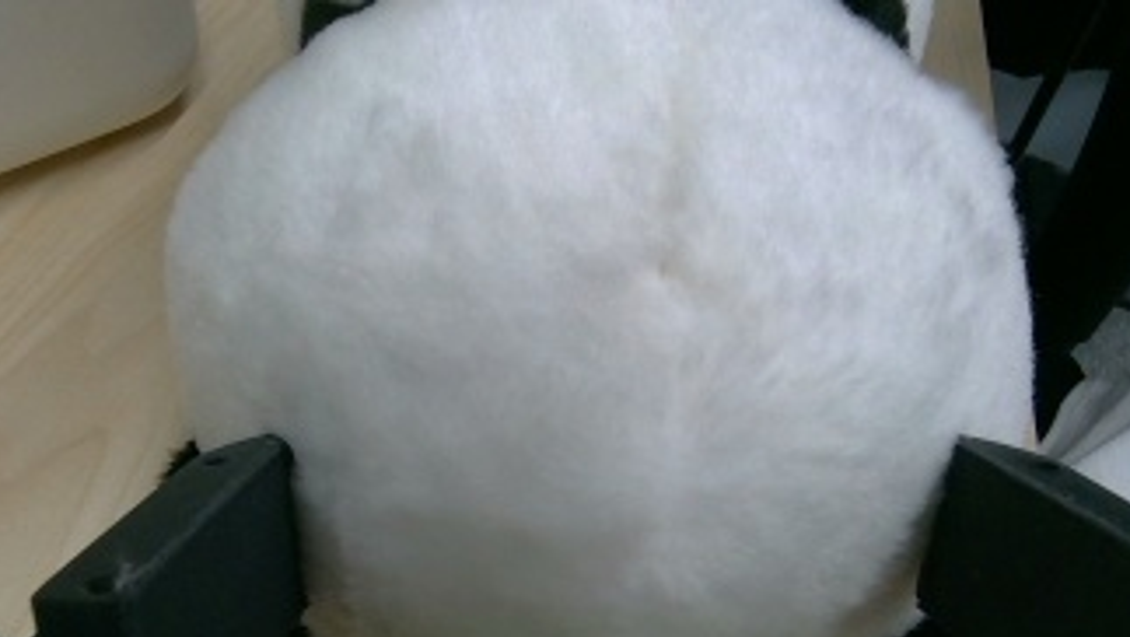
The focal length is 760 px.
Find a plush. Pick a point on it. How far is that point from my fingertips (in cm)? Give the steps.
Where the fingertips would meet: pixel (610, 470), depth ≈ 11.4 cm
Plush: pixel (599, 271), depth ≈ 7.2 cm
Forward = object depth − fingertip depth = 7.2 − 11.4 = -4.2 cm
Right of the fingertips ≈ -0.4 cm
Down from the fingertips ≈ -2.2 cm
Straight-line distance = √(forward² + right² + down²) = √((-4.2)² + (-0.4)² + (-2.2)²) = 4.8 cm
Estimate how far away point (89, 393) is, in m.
0.18
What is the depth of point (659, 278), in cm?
7.2
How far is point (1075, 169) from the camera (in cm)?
43.5
